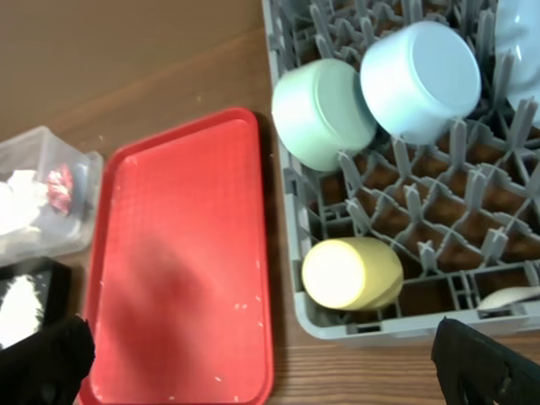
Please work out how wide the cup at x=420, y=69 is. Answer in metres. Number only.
0.113
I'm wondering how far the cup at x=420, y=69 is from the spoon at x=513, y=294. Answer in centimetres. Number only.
20.9
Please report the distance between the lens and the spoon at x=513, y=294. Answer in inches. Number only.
12.0
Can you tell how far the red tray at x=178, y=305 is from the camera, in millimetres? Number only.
487
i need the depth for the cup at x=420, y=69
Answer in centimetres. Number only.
32.2
